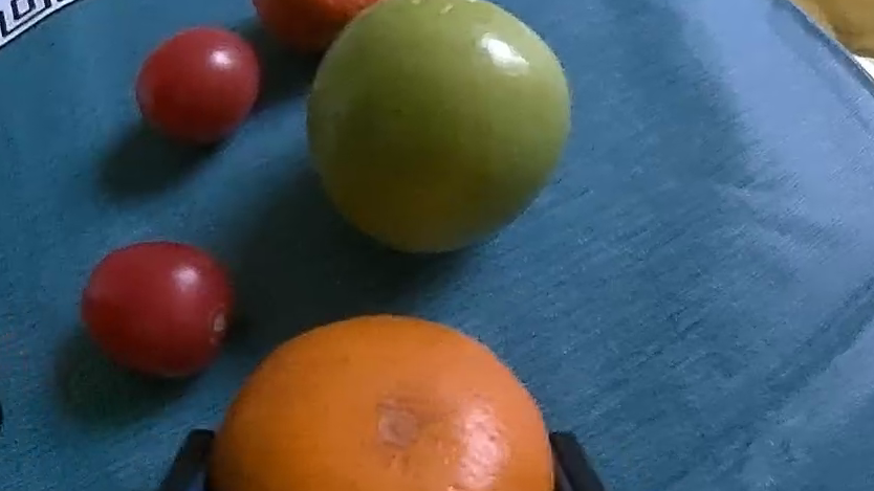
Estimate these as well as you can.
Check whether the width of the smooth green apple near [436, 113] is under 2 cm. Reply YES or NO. NO
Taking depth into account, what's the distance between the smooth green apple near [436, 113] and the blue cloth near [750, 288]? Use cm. About 9.0 cm
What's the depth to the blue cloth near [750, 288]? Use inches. About 5.4 in
